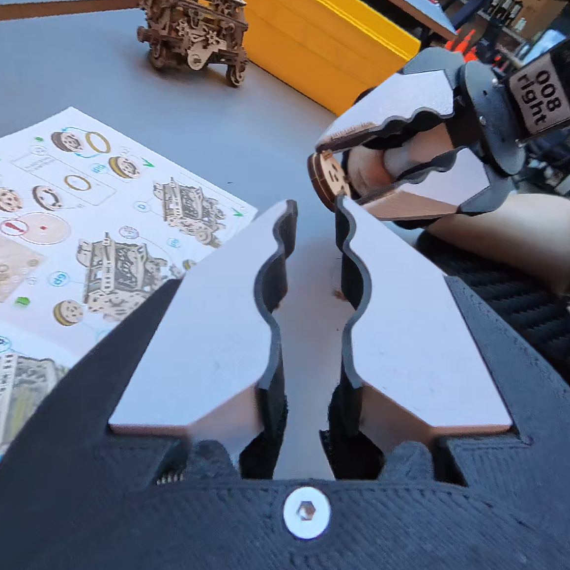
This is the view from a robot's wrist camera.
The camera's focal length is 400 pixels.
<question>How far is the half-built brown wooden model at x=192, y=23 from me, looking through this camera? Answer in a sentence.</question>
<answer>The depth of the half-built brown wooden model at x=192, y=23 is 326 mm.</answer>
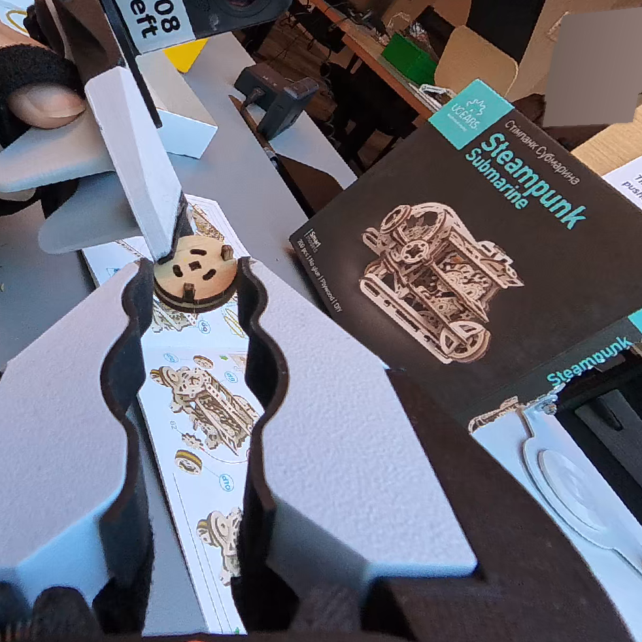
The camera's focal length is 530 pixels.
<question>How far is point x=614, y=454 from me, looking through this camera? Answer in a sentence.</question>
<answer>The depth of point x=614, y=454 is 1199 mm.</answer>
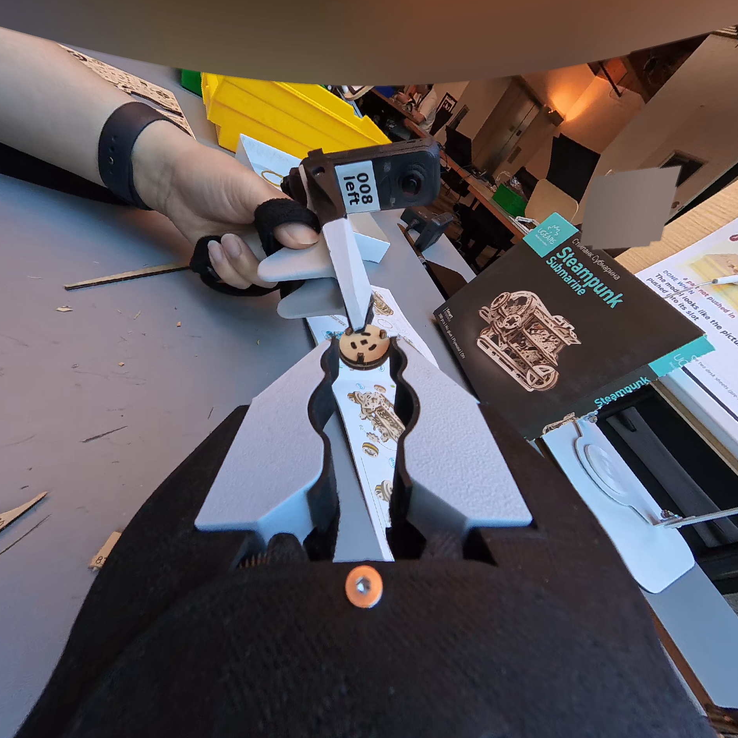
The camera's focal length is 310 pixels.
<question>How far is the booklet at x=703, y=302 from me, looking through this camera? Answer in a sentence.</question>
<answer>The depth of the booklet at x=703, y=302 is 282 mm.</answer>
